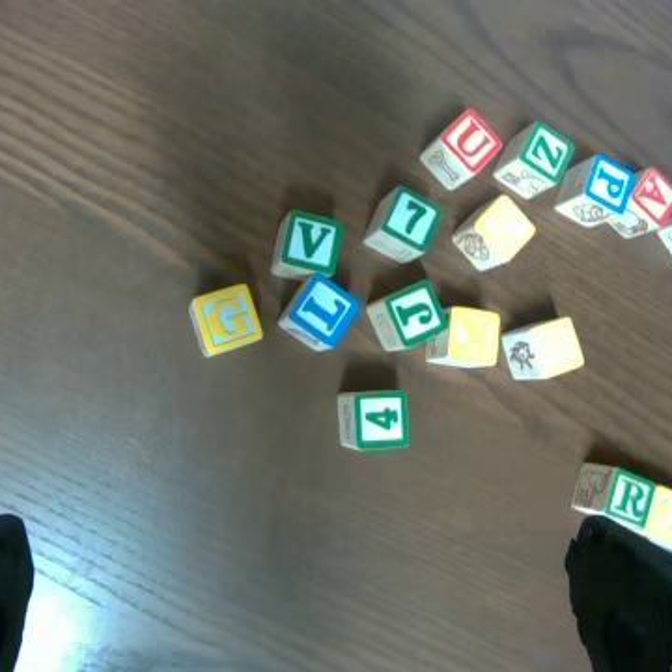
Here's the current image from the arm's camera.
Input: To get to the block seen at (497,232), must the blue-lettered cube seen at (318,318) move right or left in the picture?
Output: Right.
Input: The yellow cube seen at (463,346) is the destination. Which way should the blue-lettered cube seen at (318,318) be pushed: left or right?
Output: Right.
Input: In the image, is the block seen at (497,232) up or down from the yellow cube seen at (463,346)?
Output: Up.
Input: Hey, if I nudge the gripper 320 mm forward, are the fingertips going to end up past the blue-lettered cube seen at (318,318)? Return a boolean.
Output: True
